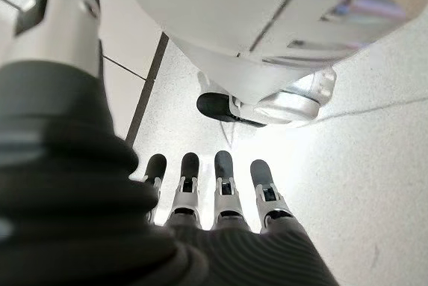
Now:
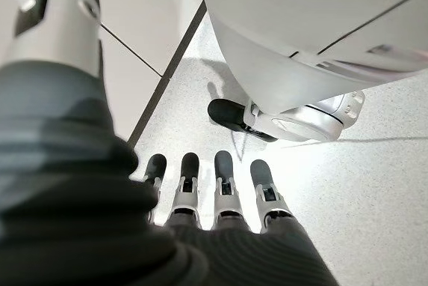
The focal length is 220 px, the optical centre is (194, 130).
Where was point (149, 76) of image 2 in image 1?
[132, 81]
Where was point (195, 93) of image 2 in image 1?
[182, 91]
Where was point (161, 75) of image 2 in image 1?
[145, 78]
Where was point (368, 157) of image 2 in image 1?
[356, 128]
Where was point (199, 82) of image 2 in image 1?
[185, 79]
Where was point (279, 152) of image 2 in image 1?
[271, 135]
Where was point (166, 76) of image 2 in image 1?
[150, 79]
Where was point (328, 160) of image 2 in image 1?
[318, 136]
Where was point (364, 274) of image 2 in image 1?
[367, 238]
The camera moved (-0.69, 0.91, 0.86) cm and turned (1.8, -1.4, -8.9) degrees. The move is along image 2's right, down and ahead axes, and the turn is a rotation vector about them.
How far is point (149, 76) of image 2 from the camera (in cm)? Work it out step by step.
Same point in image 1: (132, 81)
Lens distortion: small
Corrected for the turn = (132, 81) rotated by (-1.8, 1.4, 8.9) degrees = (146, 80)
Parallax in y = 80 - 76 = 4 px, too small to triangulate
Depth by eye ≈ 47.9 cm
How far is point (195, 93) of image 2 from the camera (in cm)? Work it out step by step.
Same point in image 1: (182, 91)
Lens distortion: small
Corrected for the turn = (182, 91) rotated by (-1.8, 1.4, 8.9) degrees = (193, 97)
Parallax in y = 97 - 93 = 4 px, too small to triangulate
Depth by eye ≈ 60.7 cm
